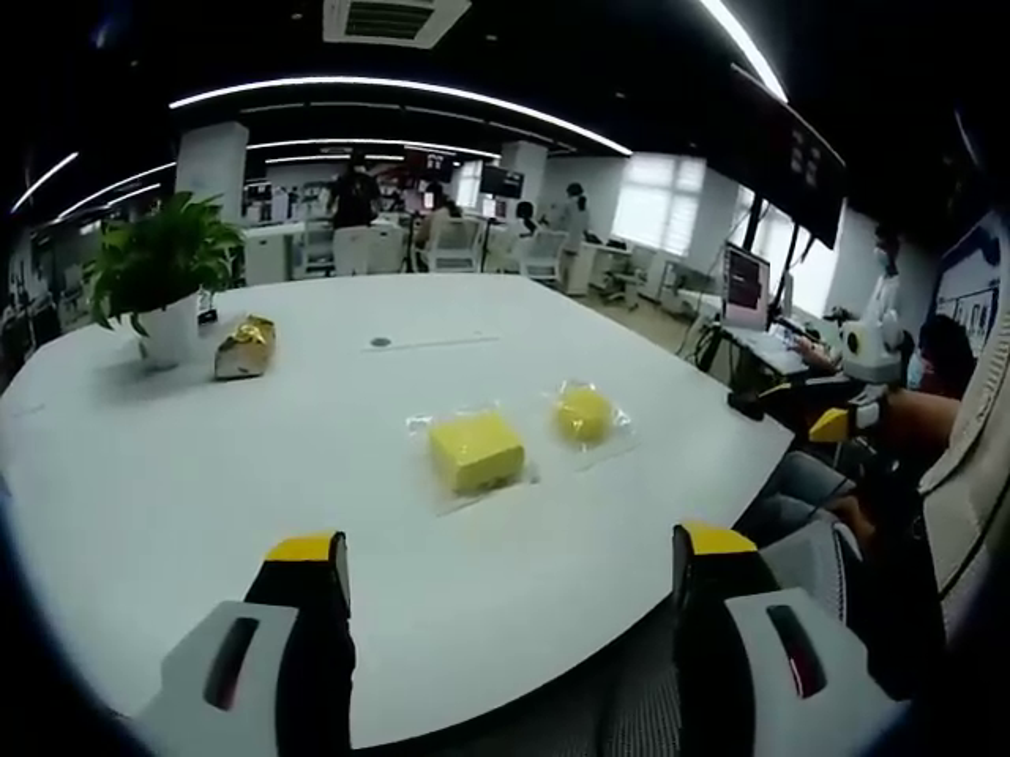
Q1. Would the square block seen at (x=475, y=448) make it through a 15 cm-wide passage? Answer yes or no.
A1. Yes

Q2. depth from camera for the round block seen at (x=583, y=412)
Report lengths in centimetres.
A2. 44.0

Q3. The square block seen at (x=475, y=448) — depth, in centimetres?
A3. 34.2

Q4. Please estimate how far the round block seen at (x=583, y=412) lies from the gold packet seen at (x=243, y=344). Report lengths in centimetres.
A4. 53.7

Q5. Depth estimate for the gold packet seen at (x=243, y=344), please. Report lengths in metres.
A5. 0.409

